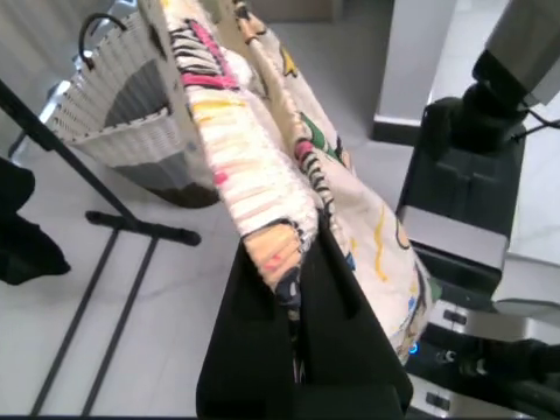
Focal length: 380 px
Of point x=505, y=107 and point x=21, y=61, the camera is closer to point x=505, y=107.
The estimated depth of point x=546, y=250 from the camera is ninety-seven centimetres.
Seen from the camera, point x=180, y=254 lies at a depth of one hundred ten centimetres.
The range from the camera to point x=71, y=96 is eighty-five centimetres.
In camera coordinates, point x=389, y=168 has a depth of one hundred sixteen centimetres.
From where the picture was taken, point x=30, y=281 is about one hundred eleven centimetres away.
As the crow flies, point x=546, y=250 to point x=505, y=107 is sixty-four centimetres.
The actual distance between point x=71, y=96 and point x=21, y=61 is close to seventy-three centimetres.
